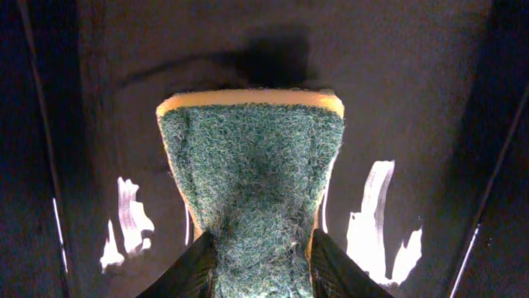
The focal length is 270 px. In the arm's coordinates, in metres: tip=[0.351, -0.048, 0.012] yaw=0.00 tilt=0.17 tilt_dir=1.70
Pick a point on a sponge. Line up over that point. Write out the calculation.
Sponge: pixel (252, 140)
Going straight down, the gripper lands at: (262, 244)
Offset right in the picture ≈ -0.003 m
Offset up in the picture ≈ 0.040 m
Picture right, in the arm's axes = (cos(yaw), sin(yaw)) = (cos(0.00), sin(0.00)) = (1.000, 0.000)
Picture up, in the arm's axes = (-sin(yaw), cos(yaw)) = (0.000, 1.000)
Move = offset right × picture right + offset up × picture up = -0.003 × (1.000, 0.000) + 0.040 × (0.000, 1.000) = (-0.003, 0.040) m
Goal = tip + move = (0.351, -0.048) + (-0.003, 0.040) = (0.348, -0.008) m
Distance to move = √((-0.003)² + 0.040²) = 0.040 m
Lined up before the move (within 0.02 m)? 0.040 ≥ 0.02, so no
